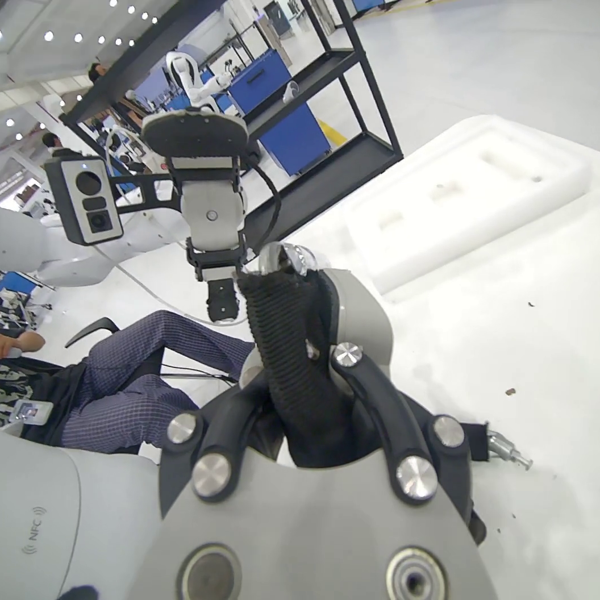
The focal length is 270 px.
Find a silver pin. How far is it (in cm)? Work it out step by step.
Pixel: (504, 445)
Endpoints: (488, 438), (532, 464)
Size in the image = sqrt((532 - 488)^2 + (464 - 438)^2) = 51 px
Physical size: about 4.3 cm
Depth = focal length * physical size / size in the image = 270 * 4.3 / 51 = 22.8 cm
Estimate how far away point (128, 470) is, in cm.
32.4
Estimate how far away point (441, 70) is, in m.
2.27
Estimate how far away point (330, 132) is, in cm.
271.4
